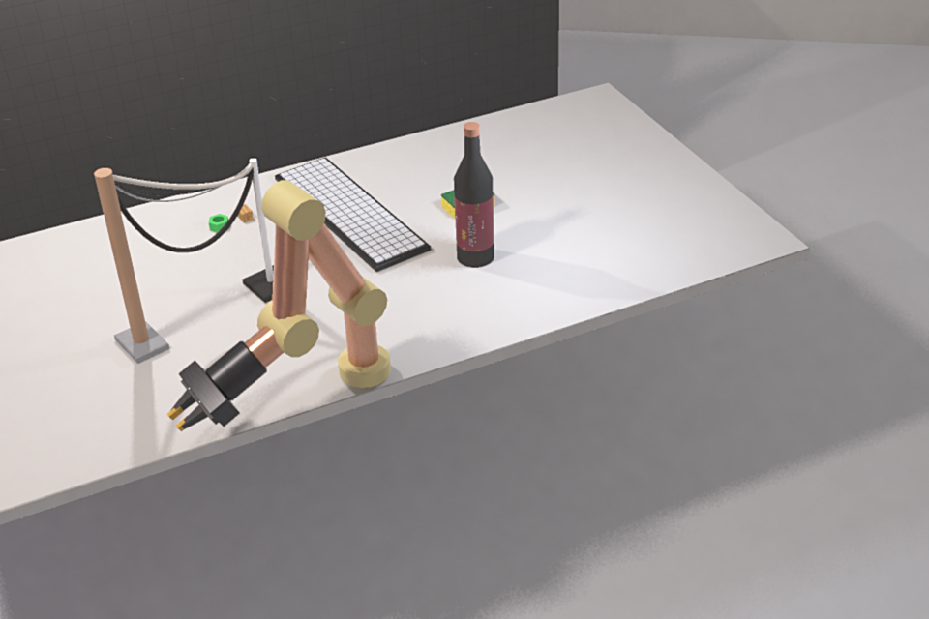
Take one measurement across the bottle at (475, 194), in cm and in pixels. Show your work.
True size ≈ 7.4 cm
Opposite edges: (454, 195), (492, 194)
Size in pixels = √((492 - 454)² + (195 - 194)²) = 38 px
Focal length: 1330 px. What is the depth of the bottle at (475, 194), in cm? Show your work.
Depth = focal length × true size / size in pixels = 1330 × 7.4 / 38 = 259.0 cm
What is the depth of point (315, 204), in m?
2.089
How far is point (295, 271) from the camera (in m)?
2.127
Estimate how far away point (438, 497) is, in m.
3.033
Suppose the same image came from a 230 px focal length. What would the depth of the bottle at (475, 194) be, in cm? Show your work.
Depth = focal length × true size / size in pixels = 230 × 7.4 / 38 = 44.8 cm
